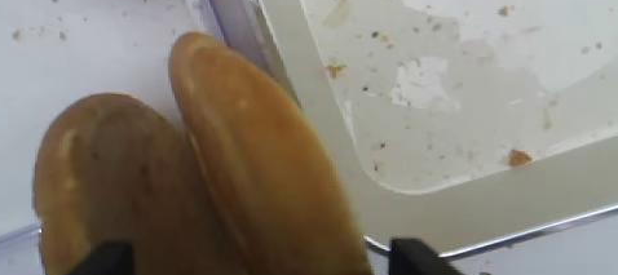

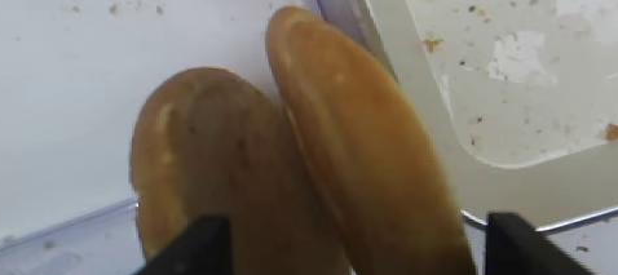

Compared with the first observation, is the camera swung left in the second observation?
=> yes
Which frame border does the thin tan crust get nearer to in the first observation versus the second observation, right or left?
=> left
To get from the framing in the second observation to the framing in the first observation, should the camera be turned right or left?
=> right
